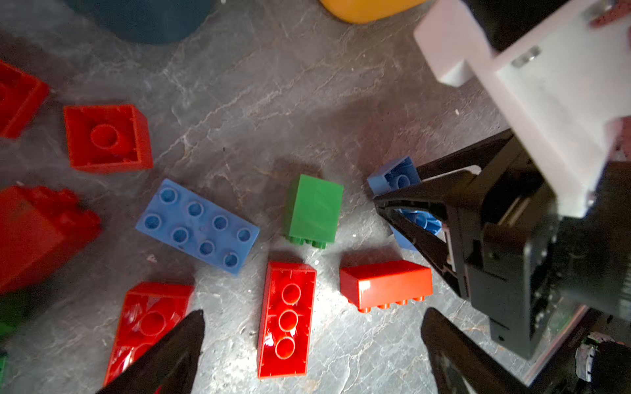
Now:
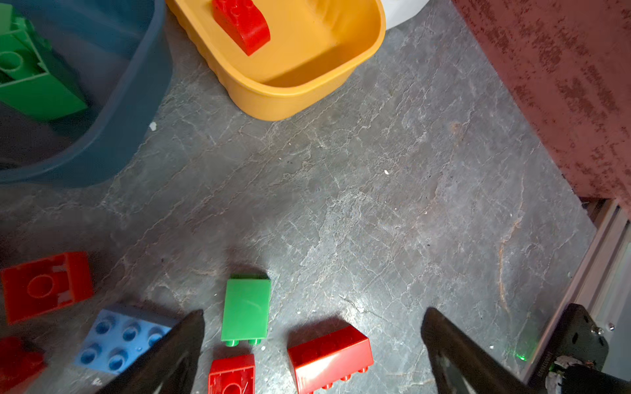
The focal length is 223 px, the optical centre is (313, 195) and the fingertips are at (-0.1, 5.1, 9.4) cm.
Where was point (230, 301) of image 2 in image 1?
[300, 198]
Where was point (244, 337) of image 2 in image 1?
[312, 237]
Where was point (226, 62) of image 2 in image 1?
out of view
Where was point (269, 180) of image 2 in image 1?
[339, 90]
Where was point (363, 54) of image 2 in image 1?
out of view
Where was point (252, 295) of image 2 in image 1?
[324, 196]
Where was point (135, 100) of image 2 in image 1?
out of view
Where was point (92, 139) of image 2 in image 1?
out of view
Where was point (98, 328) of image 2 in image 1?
[163, 195]
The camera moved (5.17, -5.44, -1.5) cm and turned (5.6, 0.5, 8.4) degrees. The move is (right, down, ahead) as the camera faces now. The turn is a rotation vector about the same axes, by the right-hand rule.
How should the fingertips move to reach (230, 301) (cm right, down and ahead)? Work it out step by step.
In image 1: (300, 198)
Lens distortion: small, but non-square pixels can throw off triangulation
Depth: about 15.9 cm
Right of the camera: about -5.9 cm
Down from the camera: about 7.1 cm
Offset = (right, down, depth) - fingertips = (-5.9, 7.1, 15.9) - (-0.1, 5.1, 9.4) = (-5.8, 2.0, 6.5) cm
Between the fingers? no
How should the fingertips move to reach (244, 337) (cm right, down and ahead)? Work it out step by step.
In image 1: (312, 237)
Lens distortion: small, but non-square pixels can throw off triangulation
Depth: about 15.7 cm
Right of the camera: about -4.8 cm
Down from the camera: about 9.4 cm
Offset = (right, down, depth) - fingertips = (-4.8, 9.4, 15.7) - (-0.1, 5.1, 9.4) = (-4.7, 4.3, 6.3) cm
Between the fingers? no
